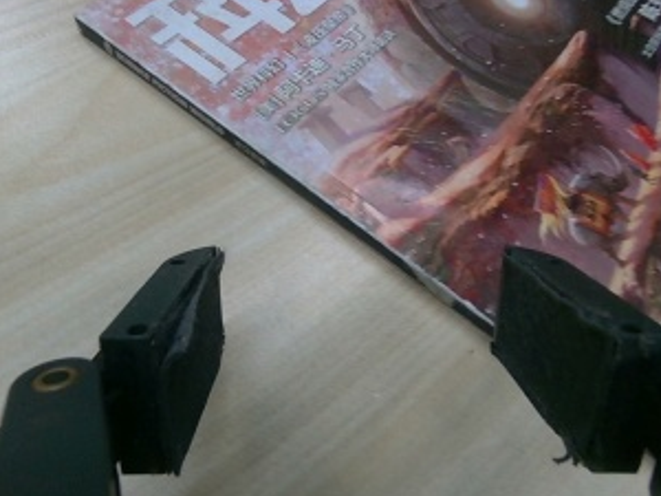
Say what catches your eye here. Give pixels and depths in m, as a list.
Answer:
- magazine [472, 124]: 0.149 m

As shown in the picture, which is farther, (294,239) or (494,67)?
(494,67)

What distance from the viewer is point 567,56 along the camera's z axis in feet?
0.55

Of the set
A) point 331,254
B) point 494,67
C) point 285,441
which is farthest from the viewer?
point 494,67

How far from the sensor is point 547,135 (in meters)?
0.15

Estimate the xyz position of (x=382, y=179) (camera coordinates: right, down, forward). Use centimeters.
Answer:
(1.5, -1.9, 13.6)

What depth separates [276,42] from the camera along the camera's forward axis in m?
0.15

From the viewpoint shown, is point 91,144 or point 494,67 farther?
point 494,67

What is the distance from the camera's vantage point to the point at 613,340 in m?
0.07

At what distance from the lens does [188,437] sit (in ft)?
0.24

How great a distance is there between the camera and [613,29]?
0.584ft

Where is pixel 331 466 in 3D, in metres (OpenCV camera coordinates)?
(0.000, 0.049, 0.107)

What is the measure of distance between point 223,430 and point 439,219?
0.08 m

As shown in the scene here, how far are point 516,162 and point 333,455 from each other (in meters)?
0.10

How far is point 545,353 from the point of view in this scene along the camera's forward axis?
0.08 metres

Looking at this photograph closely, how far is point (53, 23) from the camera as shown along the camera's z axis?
156mm

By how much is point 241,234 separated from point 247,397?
0.141ft

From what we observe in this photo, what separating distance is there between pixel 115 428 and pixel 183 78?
11.0 centimetres
